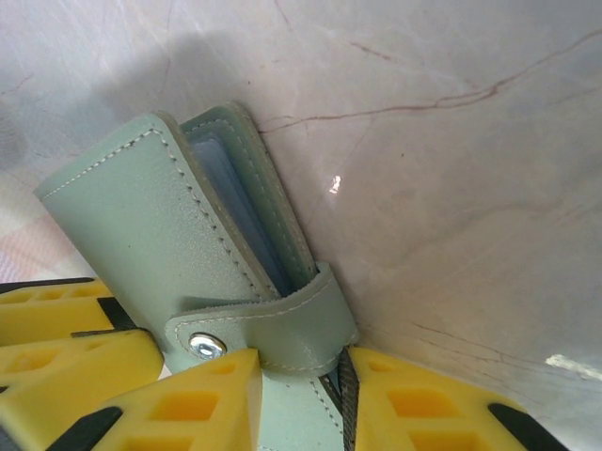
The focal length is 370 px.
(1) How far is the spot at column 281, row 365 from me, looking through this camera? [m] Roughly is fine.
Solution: 0.09 m
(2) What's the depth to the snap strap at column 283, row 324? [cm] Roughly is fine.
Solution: 8 cm
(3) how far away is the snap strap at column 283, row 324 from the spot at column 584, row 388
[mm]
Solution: 57 mm
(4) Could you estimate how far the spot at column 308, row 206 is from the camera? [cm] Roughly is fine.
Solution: 8 cm
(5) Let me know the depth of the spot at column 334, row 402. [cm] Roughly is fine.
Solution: 9 cm
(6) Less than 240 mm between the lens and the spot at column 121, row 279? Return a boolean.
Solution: True
